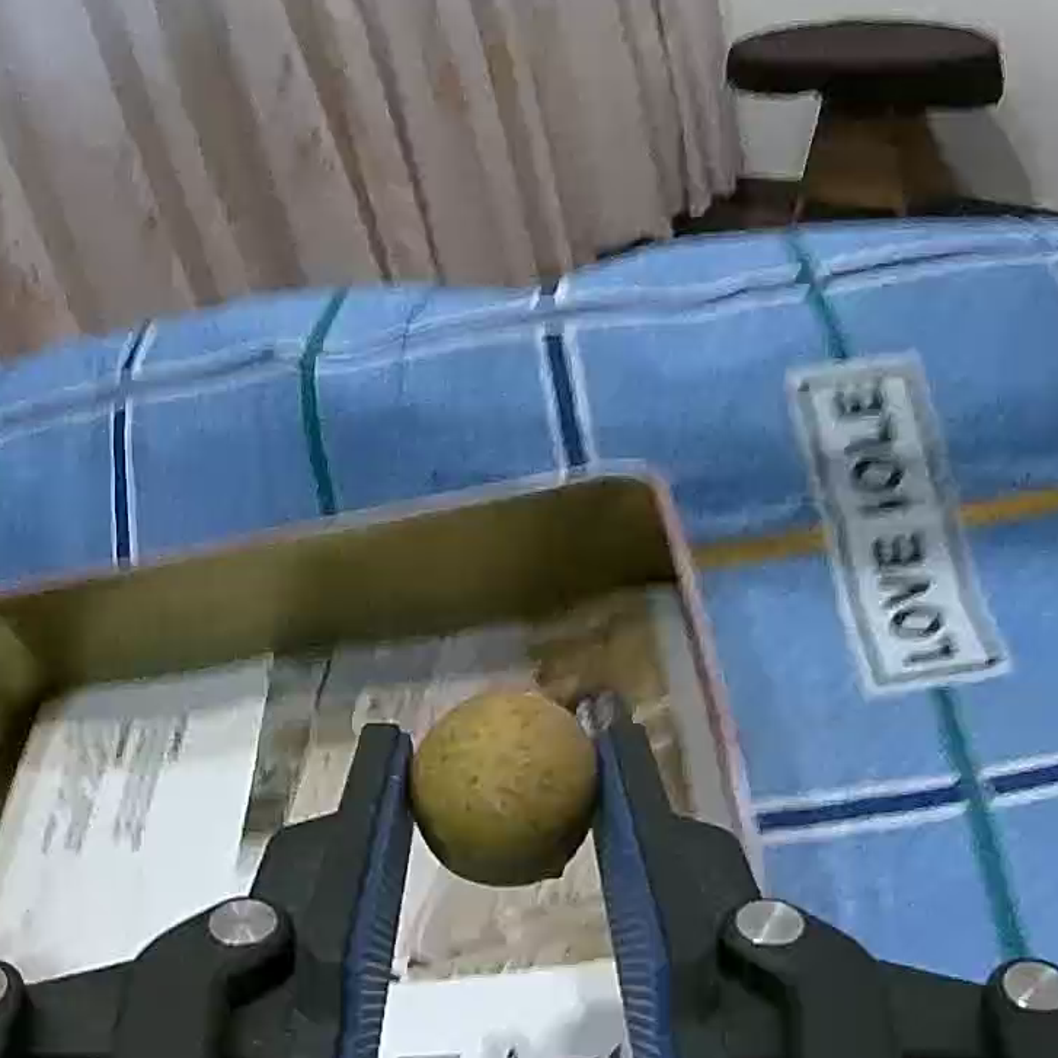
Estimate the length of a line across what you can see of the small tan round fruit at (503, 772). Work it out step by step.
True size ≈ 2.5 cm
Edge pixels: (503, 690), (503, 885)
Size in the image = 885 - 690 = 195 px
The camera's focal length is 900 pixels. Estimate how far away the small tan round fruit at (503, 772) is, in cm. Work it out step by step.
Distance = focal length × true size / size in the image = 900 × 2.5 / 195 = 11.5 cm
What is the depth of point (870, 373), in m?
0.221
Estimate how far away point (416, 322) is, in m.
0.273
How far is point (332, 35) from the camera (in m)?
1.236
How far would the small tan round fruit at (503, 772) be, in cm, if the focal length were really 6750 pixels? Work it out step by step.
Distance = focal length × true size / size in the image = 6750 × 2.5 / 195 = 86.5 cm
